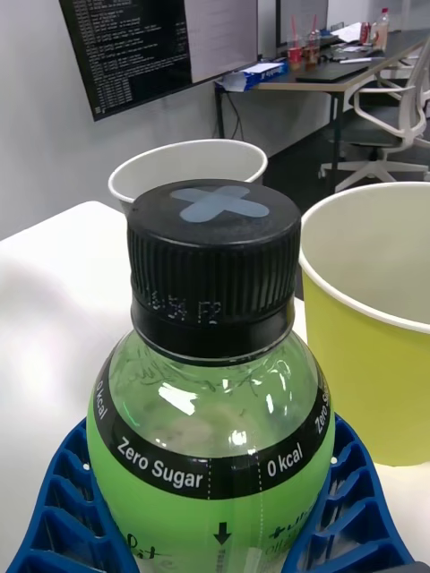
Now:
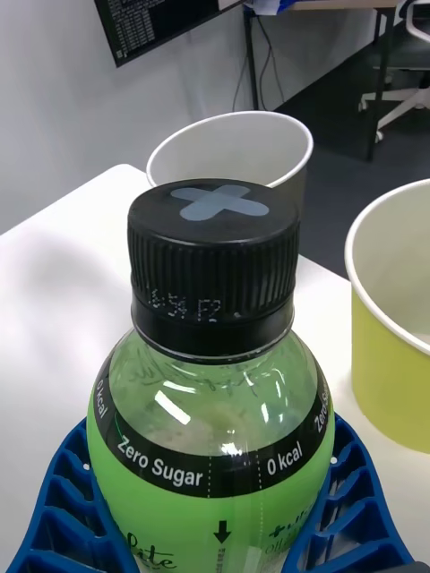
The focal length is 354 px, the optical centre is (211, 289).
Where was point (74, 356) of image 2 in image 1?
[20, 377]
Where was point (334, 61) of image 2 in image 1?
[296, 135]
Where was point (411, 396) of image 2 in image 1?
[362, 384]
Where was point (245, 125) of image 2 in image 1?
[207, 153]
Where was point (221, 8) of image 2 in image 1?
[194, 81]
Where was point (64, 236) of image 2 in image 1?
[25, 262]
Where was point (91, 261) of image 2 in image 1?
[50, 286]
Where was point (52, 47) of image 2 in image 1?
[34, 100]
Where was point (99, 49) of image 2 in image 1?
[79, 105]
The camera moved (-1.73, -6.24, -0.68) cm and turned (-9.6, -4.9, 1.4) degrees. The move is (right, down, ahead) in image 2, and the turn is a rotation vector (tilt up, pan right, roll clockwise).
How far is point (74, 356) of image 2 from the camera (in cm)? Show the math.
Match in image 1: (20, 377)
Lens distortion: small
Corrected for the turn = (20, 377) rotated by (9.6, 4.9, -1.4) degrees = (63, 318)
Shift in y = 318 - 356 = -38 px
Pixels from centre = 318 - 289 = 29 px
Depth = (focal length * move down - pixels from centre * move ahead) / shift = (354 * (-6.24) - 29 * (-0.68)) / (-38) = (-2208.96 - (-19.72)) / (-38) = -2189.24 / (-38) = 57.6 cm
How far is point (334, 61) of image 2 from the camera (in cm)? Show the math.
Match in image 1: (296, 135)
Lens distortion: too large to triangulate
Depth ≈ 278.4 cm
